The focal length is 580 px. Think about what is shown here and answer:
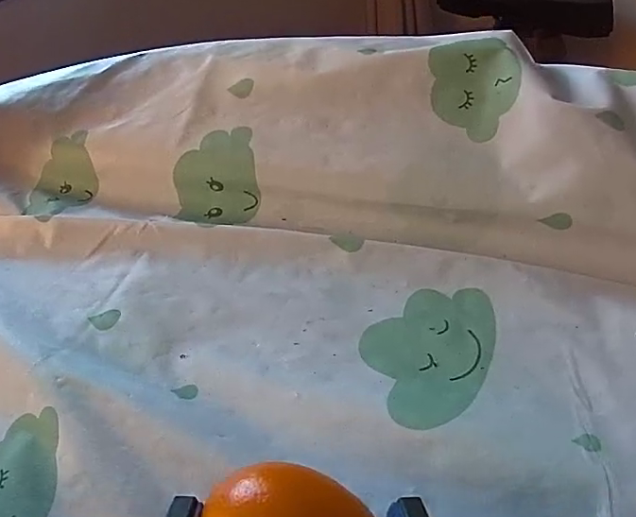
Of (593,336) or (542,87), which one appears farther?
(542,87)

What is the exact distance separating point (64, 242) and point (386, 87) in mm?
164

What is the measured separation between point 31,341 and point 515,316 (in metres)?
0.180

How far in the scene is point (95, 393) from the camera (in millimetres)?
180

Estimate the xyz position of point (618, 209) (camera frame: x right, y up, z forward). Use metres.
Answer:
(0.119, 0.024, 0.209)

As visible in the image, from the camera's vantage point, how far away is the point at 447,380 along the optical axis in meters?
0.174

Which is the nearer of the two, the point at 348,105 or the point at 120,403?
the point at 120,403

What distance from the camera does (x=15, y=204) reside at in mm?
286

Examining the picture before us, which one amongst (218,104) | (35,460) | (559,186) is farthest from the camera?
(218,104)

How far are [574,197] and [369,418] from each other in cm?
12.4

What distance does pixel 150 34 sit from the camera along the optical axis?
1.382m

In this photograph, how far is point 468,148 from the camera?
0.773ft

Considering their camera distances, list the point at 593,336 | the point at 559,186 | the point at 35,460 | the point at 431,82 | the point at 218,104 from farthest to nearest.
the point at 218,104 → the point at 431,82 → the point at 559,186 → the point at 593,336 → the point at 35,460

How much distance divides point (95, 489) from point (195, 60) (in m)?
0.223

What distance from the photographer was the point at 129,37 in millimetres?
1335

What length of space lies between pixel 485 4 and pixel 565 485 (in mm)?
1845

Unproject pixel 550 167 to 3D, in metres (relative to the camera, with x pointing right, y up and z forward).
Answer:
(0.093, 0.039, 0.220)

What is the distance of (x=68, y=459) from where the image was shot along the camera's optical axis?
0.519 ft

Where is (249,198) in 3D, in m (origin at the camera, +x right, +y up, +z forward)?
(-0.030, 0.027, 0.257)

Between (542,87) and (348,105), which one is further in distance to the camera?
(348,105)

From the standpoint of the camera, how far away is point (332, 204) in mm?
245

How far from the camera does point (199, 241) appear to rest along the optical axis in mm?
246

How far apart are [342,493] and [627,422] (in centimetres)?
9.9
